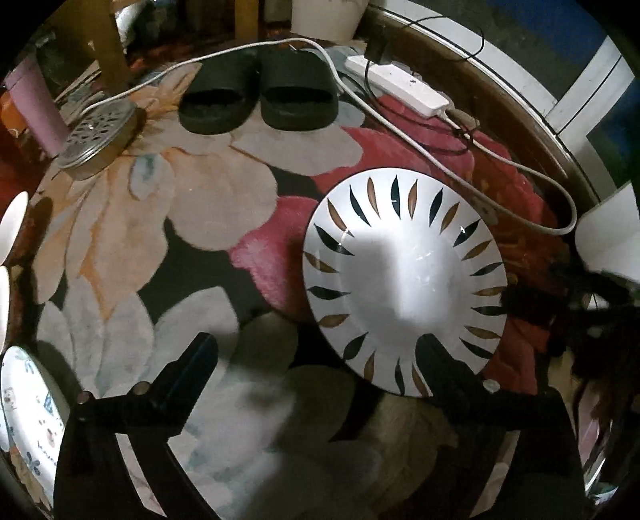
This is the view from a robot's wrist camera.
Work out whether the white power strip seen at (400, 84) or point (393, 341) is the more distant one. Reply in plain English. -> Of the pair the white power strip seen at (400, 84) and point (393, 341), the one farther out is the white power strip seen at (400, 84).
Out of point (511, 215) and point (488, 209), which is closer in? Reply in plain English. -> Depth-wise, of point (511, 215) and point (488, 209), the nearer is point (511, 215).
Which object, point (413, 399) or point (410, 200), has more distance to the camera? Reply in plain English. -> Between point (413, 399) and point (410, 200), the object deeper in the scene is point (410, 200).
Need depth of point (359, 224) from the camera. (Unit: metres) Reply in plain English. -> In this image, the depth of point (359, 224) is roughly 0.212 m.
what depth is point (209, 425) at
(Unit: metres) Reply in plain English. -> The range from the camera to point (209, 425) is 0.145 m.
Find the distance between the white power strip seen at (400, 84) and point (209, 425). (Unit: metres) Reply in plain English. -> In the real scene, the white power strip seen at (400, 84) and point (209, 425) are separated by 0.489 m, point to point.
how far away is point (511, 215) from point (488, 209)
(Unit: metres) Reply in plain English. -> distance from point (488, 209) to point (511, 215) is roughly 0.059 m
